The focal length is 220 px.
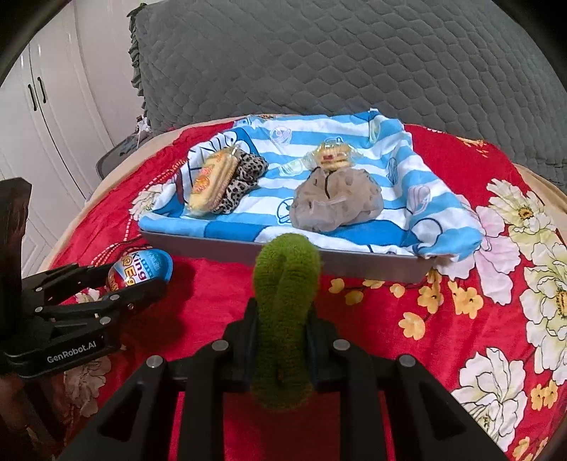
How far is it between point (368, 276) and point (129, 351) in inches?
9.16

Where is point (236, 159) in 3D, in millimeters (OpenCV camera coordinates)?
(-56, -109, 247)

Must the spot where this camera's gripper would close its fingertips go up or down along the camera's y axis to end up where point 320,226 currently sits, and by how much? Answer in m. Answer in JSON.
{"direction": "up", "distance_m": 0.056}

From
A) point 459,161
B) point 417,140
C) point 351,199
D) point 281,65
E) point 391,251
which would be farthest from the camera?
point 281,65

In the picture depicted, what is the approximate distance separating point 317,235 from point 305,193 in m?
0.06

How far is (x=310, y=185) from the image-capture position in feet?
0.66

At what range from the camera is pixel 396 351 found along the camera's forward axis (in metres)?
0.12

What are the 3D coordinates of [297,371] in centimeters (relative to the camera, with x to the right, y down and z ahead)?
(0.7, 5.6, 8.8)

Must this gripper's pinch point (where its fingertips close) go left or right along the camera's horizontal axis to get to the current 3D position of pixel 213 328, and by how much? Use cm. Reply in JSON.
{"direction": "left", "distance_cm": 5.6}

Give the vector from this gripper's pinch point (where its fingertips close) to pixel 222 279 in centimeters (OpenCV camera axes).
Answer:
(-5.5, -0.7, 6.3)

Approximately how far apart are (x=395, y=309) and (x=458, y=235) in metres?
0.07

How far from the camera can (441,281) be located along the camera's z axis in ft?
0.46

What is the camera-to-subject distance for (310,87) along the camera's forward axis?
0.43 metres

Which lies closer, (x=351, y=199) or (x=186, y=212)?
(x=351, y=199)

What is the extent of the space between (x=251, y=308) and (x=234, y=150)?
21.4 centimetres

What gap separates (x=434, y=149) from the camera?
0.28 m

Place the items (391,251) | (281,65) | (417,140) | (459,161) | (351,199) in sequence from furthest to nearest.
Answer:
(281,65)
(417,140)
(459,161)
(351,199)
(391,251)

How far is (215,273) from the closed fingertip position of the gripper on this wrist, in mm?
94

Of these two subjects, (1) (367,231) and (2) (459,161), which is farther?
(2) (459,161)

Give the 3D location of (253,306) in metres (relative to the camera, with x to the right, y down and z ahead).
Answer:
(-0.014, 0.029, 0.105)

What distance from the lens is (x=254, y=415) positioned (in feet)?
0.37

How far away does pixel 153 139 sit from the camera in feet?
1.85

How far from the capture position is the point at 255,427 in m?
0.11

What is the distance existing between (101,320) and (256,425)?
11.5 centimetres

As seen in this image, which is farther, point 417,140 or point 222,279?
point 417,140

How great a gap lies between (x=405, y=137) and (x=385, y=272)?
186 millimetres

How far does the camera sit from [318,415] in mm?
108
